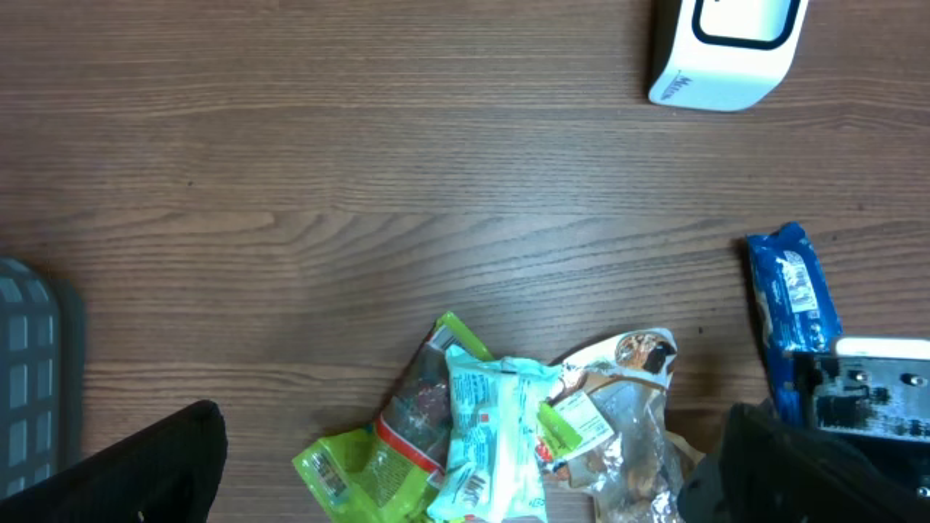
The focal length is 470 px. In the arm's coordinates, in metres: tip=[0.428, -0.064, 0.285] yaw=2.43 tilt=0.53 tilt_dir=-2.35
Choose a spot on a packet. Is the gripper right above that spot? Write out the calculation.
Packet: pixel (369, 469)
Going straight down, the gripper lands at: (450, 330)
Error right in the picture ≈ -0.056 m
Error up in the picture ≈ -0.097 m
Picture right, in the arm's axes = (cos(yaw), sin(yaw)) = (cos(2.43), sin(2.43)) = (-0.757, 0.653)
Picture up, in the arm's axes = (-sin(yaw), cos(yaw)) = (-0.653, -0.757)
Move = error right × picture right + error up × picture up = -0.056 × (-0.757, 0.653) + (-0.097) × (-0.653, -0.757) = (0.106, 0.037) m
New position = tip + move = (0.428, -0.064) + (0.106, 0.037) = (0.534, -0.027) m
Distance to move = √(0.106² + 0.037²) = 0.112 m
Lined up (within 0.02 m)? 0.112 ≥ 0.02, so no
